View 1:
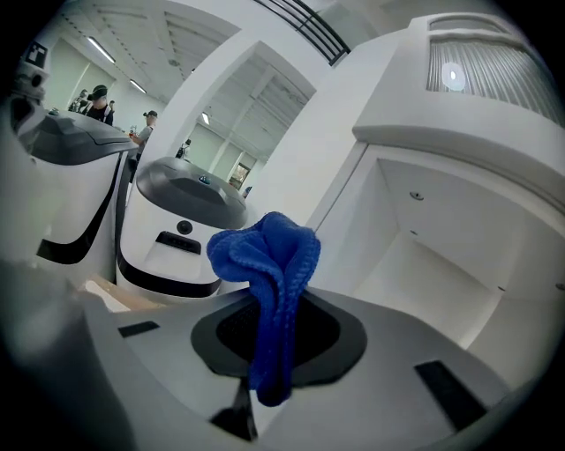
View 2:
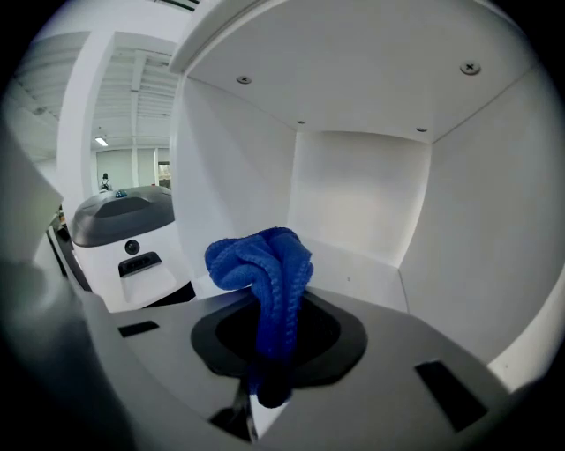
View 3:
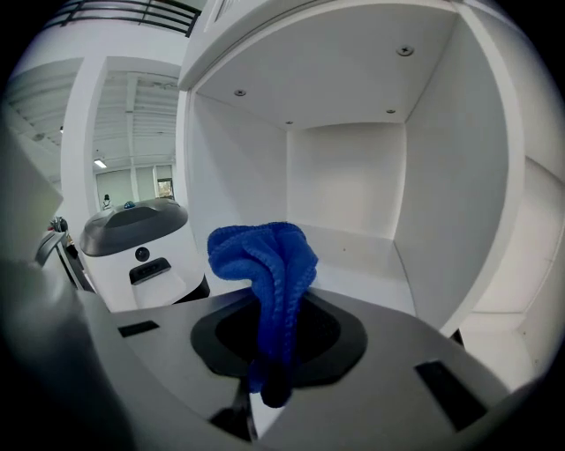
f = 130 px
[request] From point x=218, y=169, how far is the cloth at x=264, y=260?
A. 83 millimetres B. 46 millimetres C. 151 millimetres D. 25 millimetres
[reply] C
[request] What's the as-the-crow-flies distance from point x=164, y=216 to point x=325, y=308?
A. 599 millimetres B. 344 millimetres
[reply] A
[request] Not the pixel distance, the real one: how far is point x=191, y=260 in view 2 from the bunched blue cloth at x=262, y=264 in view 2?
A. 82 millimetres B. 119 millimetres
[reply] B
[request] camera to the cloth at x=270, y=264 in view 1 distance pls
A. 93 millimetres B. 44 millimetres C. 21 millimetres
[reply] A
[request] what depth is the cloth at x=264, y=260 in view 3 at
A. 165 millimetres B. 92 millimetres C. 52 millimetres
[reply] B
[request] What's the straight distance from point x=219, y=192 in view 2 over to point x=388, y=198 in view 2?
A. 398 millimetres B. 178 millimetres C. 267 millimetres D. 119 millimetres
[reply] C
